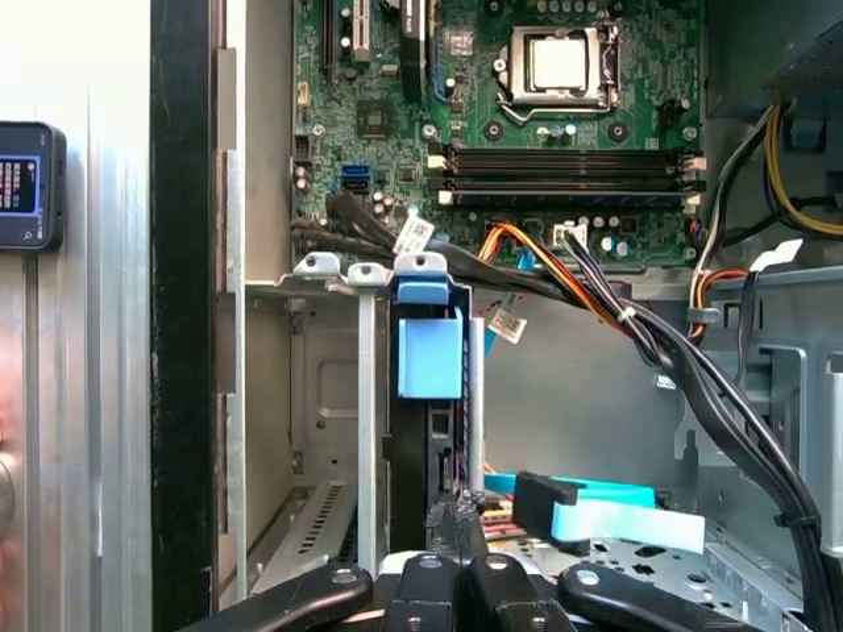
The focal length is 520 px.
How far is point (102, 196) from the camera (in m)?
0.328
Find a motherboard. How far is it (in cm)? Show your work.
Position in the image: (540, 115)
Opposite edges: (295, 135), (698, 135)
Apparent span = 698 - 295 = 403 px
Real span: about 23.9 cm
Distance from the camera = focal length * real span / apparent span = 520 * 23.9 / 403 = 30.8 cm
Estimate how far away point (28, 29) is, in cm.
32.6
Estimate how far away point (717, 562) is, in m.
0.236
